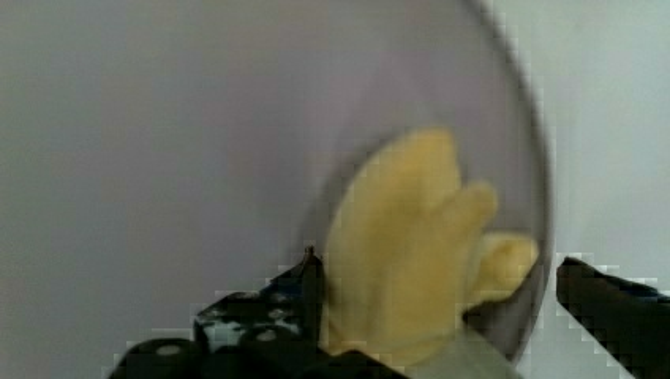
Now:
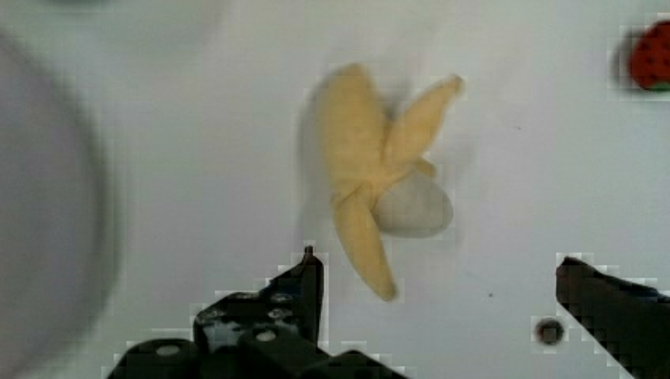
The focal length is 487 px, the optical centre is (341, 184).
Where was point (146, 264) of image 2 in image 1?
out of view
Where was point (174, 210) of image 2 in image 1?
out of view
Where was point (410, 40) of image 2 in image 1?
out of view
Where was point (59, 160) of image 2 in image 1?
out of view
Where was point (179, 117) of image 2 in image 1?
out of view
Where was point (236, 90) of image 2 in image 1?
out of view
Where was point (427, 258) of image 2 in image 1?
out of view
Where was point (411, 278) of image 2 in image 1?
out of view
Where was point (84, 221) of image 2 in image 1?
out of view
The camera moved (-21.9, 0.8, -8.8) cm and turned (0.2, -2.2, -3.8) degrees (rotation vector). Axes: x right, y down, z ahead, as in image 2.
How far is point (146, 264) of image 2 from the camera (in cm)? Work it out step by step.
Match in image 1: out of view, so can't triangulate
Depth by eye: about 28.2 cm
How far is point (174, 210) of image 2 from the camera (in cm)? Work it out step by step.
Match in image 1: out of view, so can't triangulate
Depth by eye: about 28.0 cm
